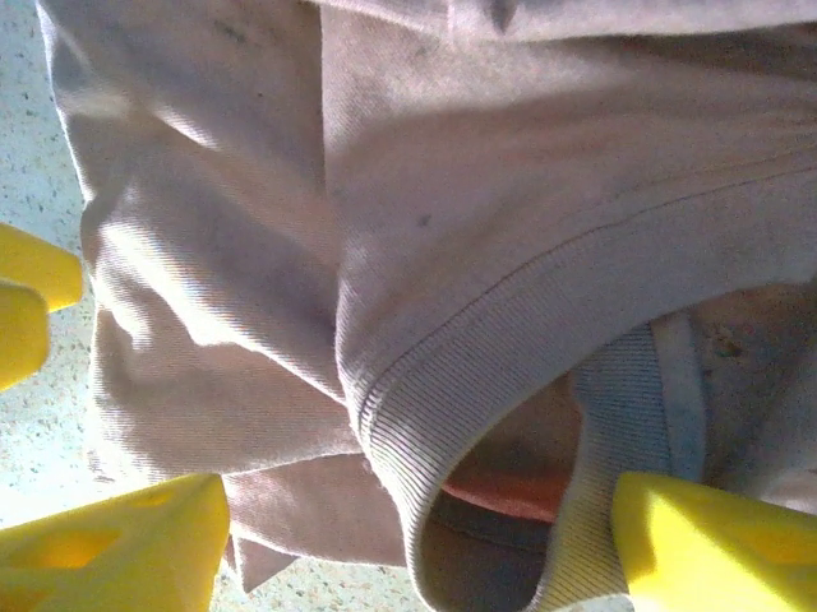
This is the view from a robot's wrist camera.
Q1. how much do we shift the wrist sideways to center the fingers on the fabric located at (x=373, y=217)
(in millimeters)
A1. left 9 mm

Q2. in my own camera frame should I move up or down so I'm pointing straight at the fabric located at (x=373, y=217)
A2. up

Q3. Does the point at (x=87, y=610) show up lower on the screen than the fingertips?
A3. yes

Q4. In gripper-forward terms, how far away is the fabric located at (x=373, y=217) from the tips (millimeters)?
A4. 37 mm

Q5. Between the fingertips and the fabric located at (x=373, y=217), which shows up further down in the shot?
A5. the fingertips

